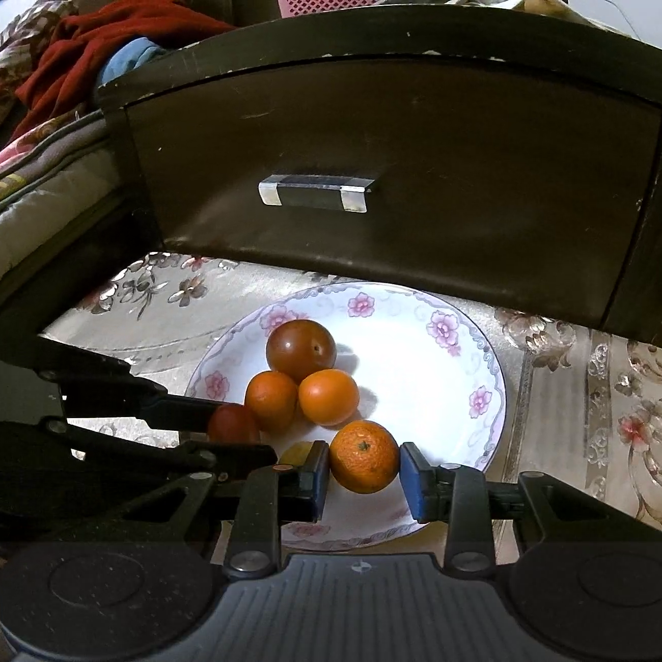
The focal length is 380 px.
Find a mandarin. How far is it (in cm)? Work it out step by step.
Pixel: (364, 456)
Opposite edges: (360, 420), (368, 494)
Span in pixels = sqrt((368 - 360)^2 + (494 - 420)^2) = 74 px
True span: about 2.7 cm
Depth = focal length * true span / span in pixels = 380 * 2.7 / 74 = 13.9 cm
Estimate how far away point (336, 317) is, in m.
0.26
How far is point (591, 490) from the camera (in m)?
0.17
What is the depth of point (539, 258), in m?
0.23
